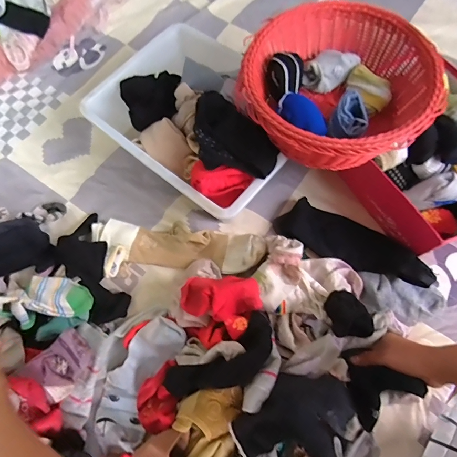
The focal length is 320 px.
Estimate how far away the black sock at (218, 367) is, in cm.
45.3
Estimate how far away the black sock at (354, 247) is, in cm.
55.2
